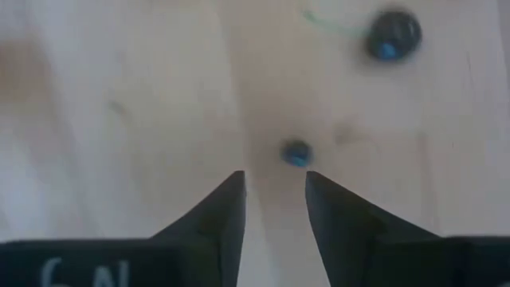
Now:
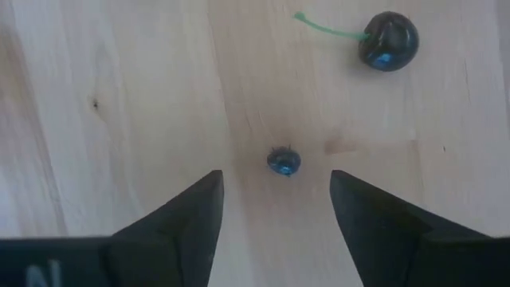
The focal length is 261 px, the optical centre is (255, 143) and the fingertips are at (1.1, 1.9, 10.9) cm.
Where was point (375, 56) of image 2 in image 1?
[379, 46]
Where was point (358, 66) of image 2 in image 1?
[365, 58]
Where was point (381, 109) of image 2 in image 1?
[387, 99]
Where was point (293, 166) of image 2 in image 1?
[306, 157]
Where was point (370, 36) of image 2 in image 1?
[375, 29]
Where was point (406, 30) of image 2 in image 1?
[408, 22]
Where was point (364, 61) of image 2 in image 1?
[369, 52]
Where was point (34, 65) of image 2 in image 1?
[60, 73]
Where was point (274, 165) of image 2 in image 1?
[287, 157]
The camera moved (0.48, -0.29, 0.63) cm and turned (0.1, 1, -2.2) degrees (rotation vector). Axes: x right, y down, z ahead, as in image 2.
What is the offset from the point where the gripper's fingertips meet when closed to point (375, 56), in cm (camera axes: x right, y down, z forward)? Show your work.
In image 1: (379, 46)
Lens distortion: small
With the camera's turn undone = (379, 46) rotated by (-0.1, -1, 2.2) degrees = (377, 52)
Shift in y = 52 - 56 = -4 px, too small to triangulate
Depth ≈ 11.2 cm
Right of the camera = (x - centre x) · depth / focal length = (375 - 255) · 11.2 / 261 = 5.1 cm
Down from the camera = (y - centre y) · depth / focal length = (56 - 143) · 11.2 / 261 = -3.7 cm
Offset = (right, down, depth) - fingertips = (5.1, -3.7, 11.2) - (1.1, 1.9, 10.9) = (4.0, -5.6, 0.3) cm
Would closing now pinch that exact spot? no
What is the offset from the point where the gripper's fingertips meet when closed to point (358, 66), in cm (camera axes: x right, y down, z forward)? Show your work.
In image 1: (365, 58)
Lens distortion: small
With the camera's turn undone = (365, 58) rotated by (-0.1, -1, 2.2) degrees = (363, 63)
Shift in x = 363 - 358 = 5 px, too small to triangulate
Depth ≈ 12.8 cm
Right of the camera = (x - centre x) · depth / focal length = (358 - 255) · 12.8 / 261 = 5.1 cm
Down from the camera = (y - centre y) · depth / focal length = (66 - 143) · 12.8 / 261 = -3.8 cm
Offset = (right, down, depth) - fingertips = (5.1, -3.8, 12.8) - (1.1, 1.9, 10.9) = (4.0, -5.7, 1.9) cm
Would closing now pinch that exact spot? no
